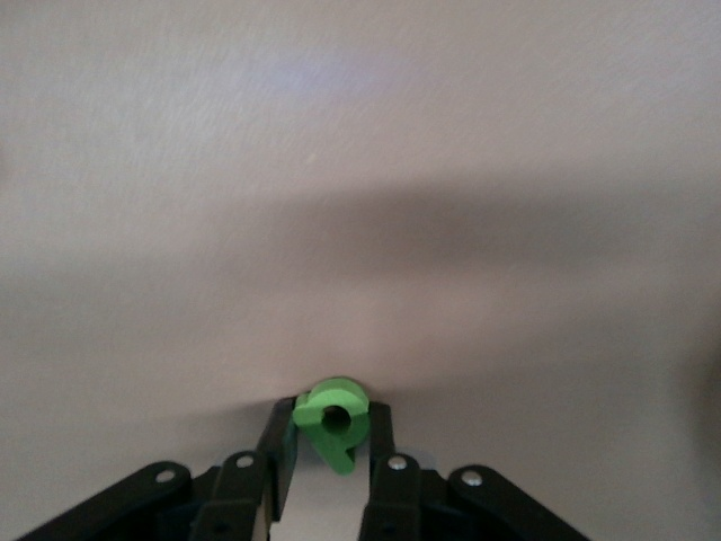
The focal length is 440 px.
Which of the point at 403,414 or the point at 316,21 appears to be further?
the point at 403,414

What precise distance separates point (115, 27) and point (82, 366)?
0.115 m

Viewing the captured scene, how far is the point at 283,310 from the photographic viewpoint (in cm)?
15.2

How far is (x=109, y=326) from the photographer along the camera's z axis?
154 mm

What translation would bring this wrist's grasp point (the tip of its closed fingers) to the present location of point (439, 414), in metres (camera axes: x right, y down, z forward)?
(0.039, -0.007, -0.004)

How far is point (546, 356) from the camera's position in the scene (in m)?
0.155

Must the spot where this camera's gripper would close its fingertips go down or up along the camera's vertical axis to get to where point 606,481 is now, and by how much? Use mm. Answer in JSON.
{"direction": "down", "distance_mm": 21}

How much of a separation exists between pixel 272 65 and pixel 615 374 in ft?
0.517

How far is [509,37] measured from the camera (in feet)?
0.431

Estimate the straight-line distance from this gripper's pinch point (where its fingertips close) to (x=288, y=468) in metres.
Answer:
0.025

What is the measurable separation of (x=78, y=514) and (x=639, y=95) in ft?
0.622

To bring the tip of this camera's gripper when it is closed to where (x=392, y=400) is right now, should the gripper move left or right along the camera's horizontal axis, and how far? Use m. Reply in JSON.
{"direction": "right", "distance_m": 0.022}

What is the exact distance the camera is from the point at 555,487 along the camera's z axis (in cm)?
16.7

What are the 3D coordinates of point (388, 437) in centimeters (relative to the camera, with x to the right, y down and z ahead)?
(0.8, 5.1, 13.4)

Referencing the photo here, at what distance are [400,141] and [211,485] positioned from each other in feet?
0.374

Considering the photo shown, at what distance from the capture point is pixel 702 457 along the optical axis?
164 mm

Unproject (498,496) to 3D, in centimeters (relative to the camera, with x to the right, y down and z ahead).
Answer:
(3.2, 5.3, 10.2)

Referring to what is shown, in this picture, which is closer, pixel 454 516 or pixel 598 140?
pixel 454 516

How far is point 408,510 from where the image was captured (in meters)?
0.093

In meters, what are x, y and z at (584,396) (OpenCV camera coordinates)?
(0.081, 0.045, 0.158)

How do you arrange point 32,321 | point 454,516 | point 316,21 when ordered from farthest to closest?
point 32,321
point 316,21
point 454,516

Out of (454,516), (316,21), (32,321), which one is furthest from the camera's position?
(32,321)

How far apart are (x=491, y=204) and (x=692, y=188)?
6.5 centimetres

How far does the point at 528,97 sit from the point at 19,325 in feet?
0.623

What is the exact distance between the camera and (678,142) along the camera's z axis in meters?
0.138

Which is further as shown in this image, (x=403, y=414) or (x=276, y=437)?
(x=403, y=414)

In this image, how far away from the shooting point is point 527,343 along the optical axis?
0.504 feet
